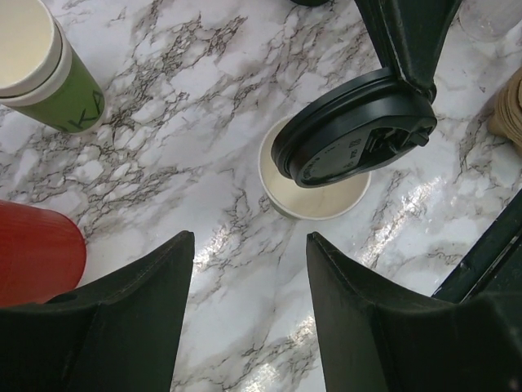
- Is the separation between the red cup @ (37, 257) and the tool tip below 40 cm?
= Yes
